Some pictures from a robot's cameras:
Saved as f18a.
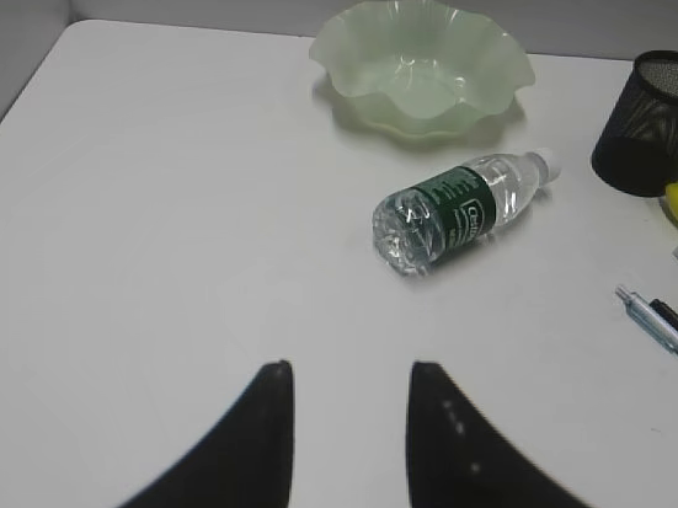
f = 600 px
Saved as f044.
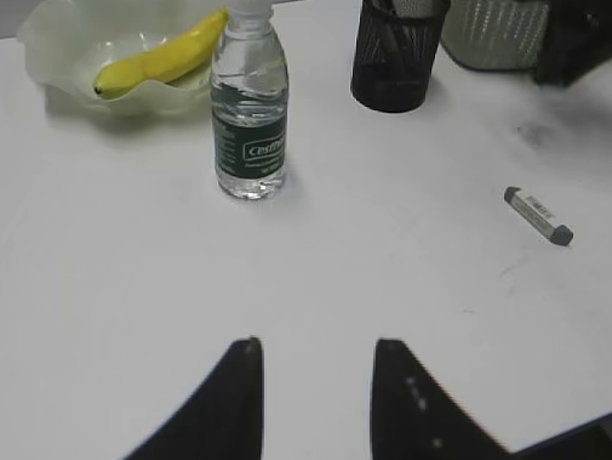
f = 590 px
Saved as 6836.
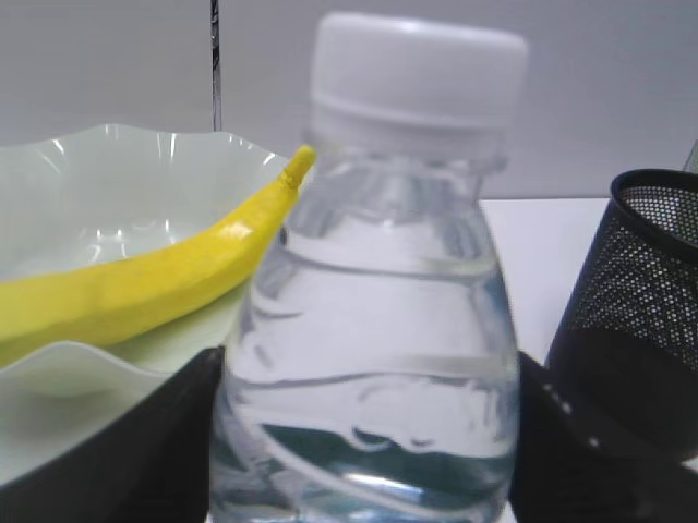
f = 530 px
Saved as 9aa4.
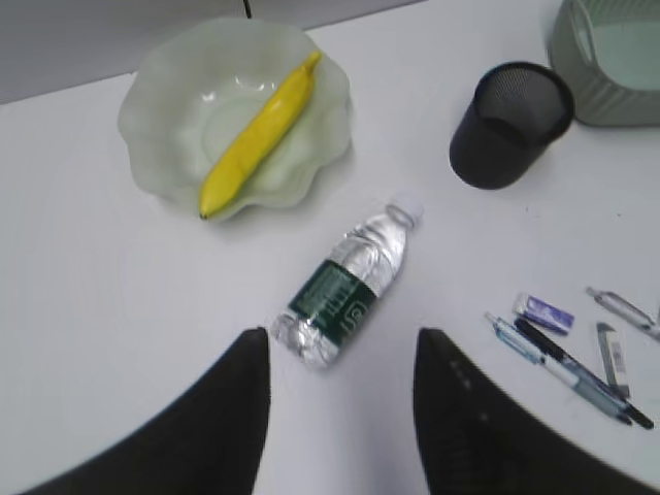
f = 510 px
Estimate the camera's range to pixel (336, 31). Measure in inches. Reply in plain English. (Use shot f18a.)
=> 24.9 inches or so.
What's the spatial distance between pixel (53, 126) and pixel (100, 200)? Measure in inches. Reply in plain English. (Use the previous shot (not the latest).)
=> About 2.4 inches apart.
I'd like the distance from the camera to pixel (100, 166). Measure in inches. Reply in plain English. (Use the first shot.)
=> It's 20.8 inches away.
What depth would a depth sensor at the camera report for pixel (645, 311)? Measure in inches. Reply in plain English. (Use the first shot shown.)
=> Around 17.8 inches.
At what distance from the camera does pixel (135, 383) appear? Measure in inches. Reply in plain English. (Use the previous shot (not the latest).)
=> 8.2 inches.
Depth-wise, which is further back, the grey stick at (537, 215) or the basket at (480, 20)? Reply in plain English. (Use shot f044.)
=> The basket sits farther back.
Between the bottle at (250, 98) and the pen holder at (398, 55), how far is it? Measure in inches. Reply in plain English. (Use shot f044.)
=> I'd say 7.3 inches.
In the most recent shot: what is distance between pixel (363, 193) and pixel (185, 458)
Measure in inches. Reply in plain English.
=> They're about 17.4 inches apart.
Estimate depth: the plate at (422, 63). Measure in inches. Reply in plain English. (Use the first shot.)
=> I'd estimate 25.9 inches.
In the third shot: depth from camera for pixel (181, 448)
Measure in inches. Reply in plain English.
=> 3.5 inches from the camera.
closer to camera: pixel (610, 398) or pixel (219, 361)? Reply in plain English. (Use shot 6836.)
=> Pixel (219, 361) is in front.
